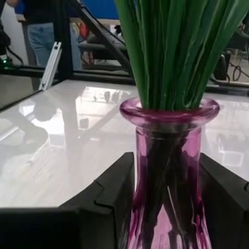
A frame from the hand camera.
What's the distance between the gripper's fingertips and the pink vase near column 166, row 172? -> Looks like 1.0 in.
